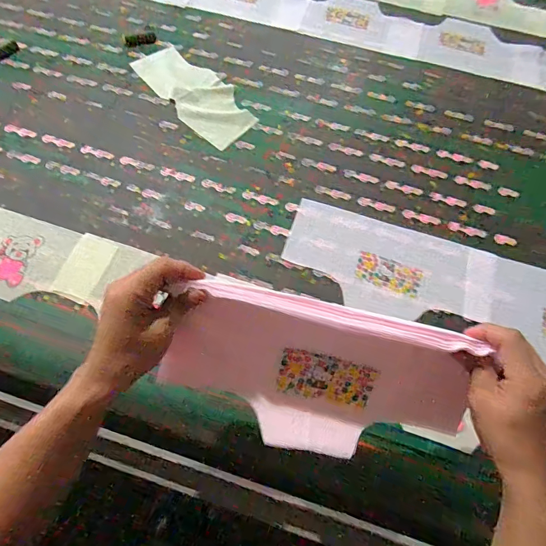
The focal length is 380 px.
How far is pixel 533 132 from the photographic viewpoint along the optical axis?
72.7cm

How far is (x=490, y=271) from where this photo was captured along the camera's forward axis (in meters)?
0.601

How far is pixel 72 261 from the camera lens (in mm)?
589

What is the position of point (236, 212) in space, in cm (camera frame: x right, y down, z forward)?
(-6.1, -10.0, 63.7)

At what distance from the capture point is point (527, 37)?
833mm

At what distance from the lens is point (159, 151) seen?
26.98 inches

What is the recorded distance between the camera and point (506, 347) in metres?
0.338

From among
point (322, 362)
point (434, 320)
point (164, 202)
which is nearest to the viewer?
point (322, 362)

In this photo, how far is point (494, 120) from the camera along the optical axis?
2.437ft

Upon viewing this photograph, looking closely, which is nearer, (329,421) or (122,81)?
(329,421)

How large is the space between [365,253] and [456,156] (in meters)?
0.272

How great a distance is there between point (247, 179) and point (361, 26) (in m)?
0.472

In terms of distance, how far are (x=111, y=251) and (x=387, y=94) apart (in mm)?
595

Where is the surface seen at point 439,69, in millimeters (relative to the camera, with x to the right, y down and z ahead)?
(342, -418, 788)

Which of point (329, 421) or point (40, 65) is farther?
point (40, 65)

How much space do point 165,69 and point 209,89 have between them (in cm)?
10.3

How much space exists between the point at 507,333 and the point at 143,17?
90.6cm

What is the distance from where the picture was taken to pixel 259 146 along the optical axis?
696mm

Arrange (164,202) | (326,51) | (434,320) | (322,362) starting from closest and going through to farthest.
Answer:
1. (322,362)
2. (434,320)
3. (164,202)
4. (326,51)

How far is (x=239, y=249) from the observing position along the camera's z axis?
2.000 ft

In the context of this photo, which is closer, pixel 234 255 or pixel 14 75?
pixel 234 255

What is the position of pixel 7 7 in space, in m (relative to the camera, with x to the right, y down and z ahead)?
(-0.594, -0.594, 0.858)

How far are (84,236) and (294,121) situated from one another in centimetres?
42.1
